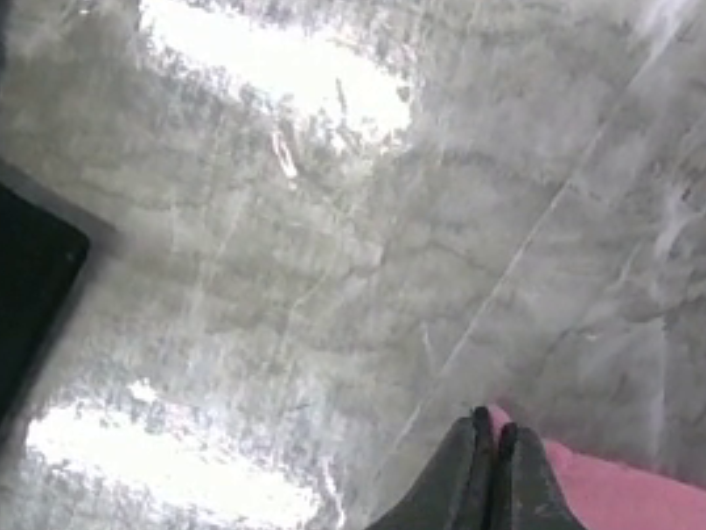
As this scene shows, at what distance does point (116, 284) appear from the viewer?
0.518 feet

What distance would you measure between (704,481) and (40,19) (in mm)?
117

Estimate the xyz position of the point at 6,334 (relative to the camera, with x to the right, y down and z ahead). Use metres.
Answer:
(-0.047, 0.010, 0.152)

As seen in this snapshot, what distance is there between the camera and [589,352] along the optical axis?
0.489ft

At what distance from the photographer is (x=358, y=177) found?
15.1cm

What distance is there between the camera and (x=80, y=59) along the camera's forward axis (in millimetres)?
155

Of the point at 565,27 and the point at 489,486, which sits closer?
the point at 489,486

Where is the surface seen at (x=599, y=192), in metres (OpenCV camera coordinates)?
(0.036, -0.011, 0.146)

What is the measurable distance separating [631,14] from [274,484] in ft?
0.285

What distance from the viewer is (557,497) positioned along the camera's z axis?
110mm

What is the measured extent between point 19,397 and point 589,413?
0.085 m

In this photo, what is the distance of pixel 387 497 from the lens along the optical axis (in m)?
0.156

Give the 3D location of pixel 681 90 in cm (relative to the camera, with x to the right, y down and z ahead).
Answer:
(4.7, -2.5, 14.3)

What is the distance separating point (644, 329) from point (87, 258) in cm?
8.2

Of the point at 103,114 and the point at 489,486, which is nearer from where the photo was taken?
the point at 489,486

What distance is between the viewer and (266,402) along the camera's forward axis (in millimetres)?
157

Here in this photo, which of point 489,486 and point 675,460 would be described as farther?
point 675,460

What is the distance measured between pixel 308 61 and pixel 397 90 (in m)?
0.013

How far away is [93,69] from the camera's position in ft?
0.506

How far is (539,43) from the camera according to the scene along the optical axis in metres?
0.145

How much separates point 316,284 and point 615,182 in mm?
46
